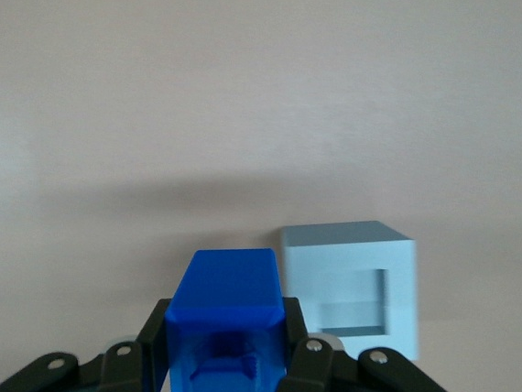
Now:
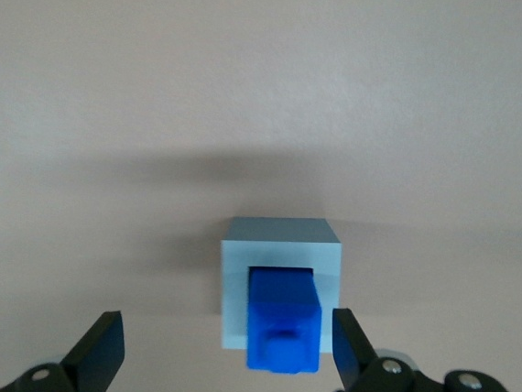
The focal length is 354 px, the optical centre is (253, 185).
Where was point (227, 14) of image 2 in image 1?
[270, 29]
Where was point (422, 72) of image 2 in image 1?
[469, 77]
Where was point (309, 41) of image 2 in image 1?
[353, 52]
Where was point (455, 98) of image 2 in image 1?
[504, 101]
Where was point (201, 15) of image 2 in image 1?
[243, 31]
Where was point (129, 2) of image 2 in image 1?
[169, 22]
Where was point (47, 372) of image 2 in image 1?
on the gripper
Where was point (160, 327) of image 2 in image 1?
hidden
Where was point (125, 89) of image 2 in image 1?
[167, 109]
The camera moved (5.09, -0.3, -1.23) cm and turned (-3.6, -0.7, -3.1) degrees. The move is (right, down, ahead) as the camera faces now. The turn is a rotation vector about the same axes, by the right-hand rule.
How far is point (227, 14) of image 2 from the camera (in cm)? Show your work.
In image 1: (270, 29)
Lens distortion: small
Corrected for the turn = (270, 29) rotated by (3.6, 0.7, 3.1) degrees = (284, 3)
Shift in x = 284 - 227 = 57 px
Pixels from centre = 284 - 253 = 31 px
Depth = (focal length * move right - pixels from centre * move ahead) / shift = (354 * 5.09 - 31 * (-1.23)) / 57 = (1801.86 - (-38.13)) / 57 = 1839.99 / 57 = 32.3 cm
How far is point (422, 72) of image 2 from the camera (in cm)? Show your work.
In image 1: (469, 77)
Lens distortion: small
Corrected for the turn = (469, 77) rotated by (3.6, 0.7, 3.1) degrees = (486, 64)
Shift in x = 486 - 422 = 64 px
Pixels from centre = 486 - 253 = 233 px
Depth = (focal length * move right - pixels from centre * move ahead) / shift = (354 * 5.09 - 233 * (-1.23)) / 64 = (1801.86 - (-286.59)) / 64 = 2088.45 / 64 = 32.6 cm
